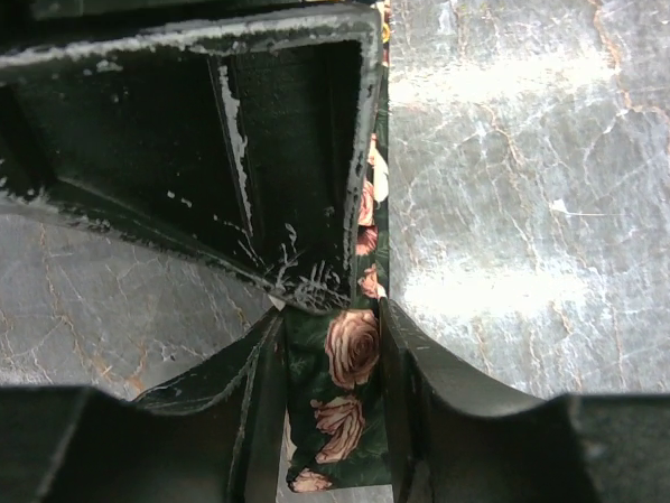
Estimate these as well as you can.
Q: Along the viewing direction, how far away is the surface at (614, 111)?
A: 16.0 cm
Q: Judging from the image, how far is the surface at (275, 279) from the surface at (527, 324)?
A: 11.3 cm
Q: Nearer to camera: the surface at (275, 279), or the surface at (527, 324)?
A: the surface at (275, 279)
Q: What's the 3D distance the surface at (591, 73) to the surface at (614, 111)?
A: 1.7 cm
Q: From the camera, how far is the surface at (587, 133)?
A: 16.1 cm
